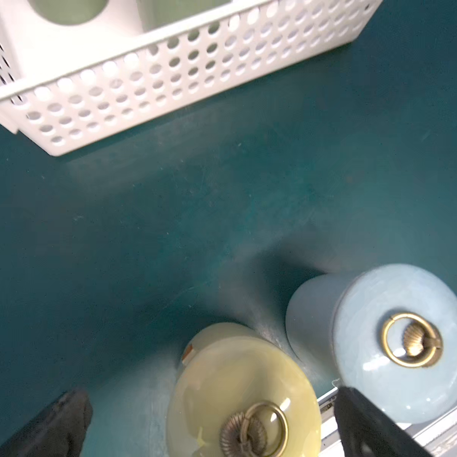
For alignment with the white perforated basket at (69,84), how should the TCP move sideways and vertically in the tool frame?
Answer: 3.5 inches left, 4.0 inches up
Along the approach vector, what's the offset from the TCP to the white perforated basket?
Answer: 4.9 inches
